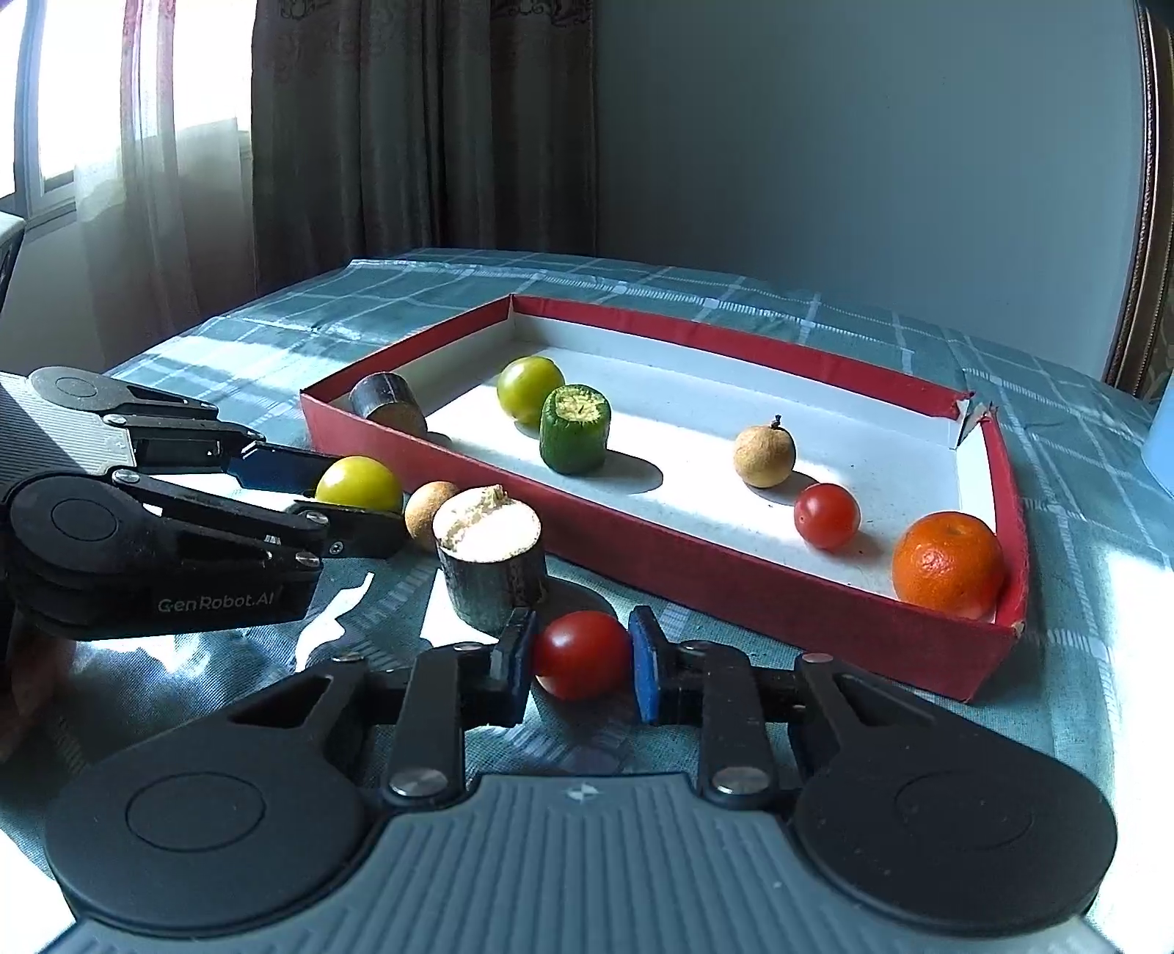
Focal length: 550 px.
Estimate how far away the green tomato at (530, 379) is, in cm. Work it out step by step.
Physical span: about 3.3 cm
Edge pixels: (508, 413), (545, 358)
Span in the image = sqrt((545 - 508)^2 + (413 - 358)^2) = 66 px
Depth = focal length * physical span / span in the image = 550 * 3.3 / 66 = 27.5 cm
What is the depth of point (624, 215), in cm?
123.4
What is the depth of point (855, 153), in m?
0.82
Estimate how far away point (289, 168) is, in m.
0.75
